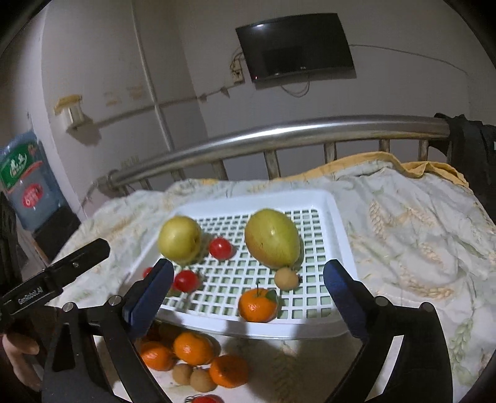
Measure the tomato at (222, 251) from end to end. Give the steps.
Actual size ≈ 3.5 cm
Endpoints: (213, 239), (228, 258)
Apparent size = sqrt((228 - 213)^2 + (258 - 239)^2) = 24 px
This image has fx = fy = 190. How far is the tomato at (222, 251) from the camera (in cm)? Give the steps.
Depth = focal length * actual size / apparent size = 190 * 3.5 / 24 = 27.7 cm
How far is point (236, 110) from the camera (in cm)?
135.4
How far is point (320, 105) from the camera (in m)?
1.173
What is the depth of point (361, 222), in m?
0.254
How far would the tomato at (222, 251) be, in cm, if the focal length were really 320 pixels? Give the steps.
Depth = focal length * actual size / apparent size = 320 * 3.5 / 24 = 46.7 cm
